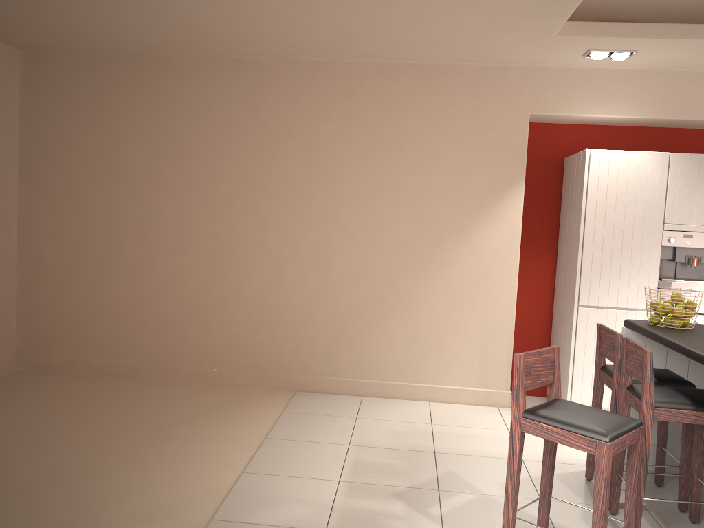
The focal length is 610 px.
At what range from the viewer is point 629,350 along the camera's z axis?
3344mm

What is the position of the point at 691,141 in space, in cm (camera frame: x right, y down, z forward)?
(311, -109, 558)

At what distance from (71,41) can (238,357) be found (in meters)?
3.14

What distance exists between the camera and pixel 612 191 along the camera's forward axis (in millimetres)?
4962

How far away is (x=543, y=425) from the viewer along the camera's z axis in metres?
2.72

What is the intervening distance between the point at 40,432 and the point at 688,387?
4241mm

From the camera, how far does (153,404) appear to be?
16.6 feet

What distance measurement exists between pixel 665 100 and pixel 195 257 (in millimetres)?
4338

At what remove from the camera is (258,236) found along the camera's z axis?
5.58 meters

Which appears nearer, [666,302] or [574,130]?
[666,302]

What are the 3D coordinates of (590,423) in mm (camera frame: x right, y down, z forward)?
(1035, 708, 2641)

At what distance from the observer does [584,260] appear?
5020 mm

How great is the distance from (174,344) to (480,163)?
10.7 feet

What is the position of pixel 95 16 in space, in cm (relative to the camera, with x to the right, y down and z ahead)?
(-190, -181, 452)

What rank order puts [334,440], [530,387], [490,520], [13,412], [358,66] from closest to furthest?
1. [530,387]
2. [490,520]
3. [334,440]
4. [13,412]
5. [358,66]

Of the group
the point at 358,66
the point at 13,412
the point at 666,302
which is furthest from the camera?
the point at 358,66

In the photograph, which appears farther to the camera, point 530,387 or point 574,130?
point 574,130

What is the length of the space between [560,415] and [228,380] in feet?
11.9

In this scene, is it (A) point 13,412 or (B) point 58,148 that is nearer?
(A) point 13,412

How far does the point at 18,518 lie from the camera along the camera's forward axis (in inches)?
123

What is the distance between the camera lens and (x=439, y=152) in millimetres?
5374

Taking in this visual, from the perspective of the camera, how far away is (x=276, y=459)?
4.01m

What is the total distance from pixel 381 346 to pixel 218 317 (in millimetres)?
1533
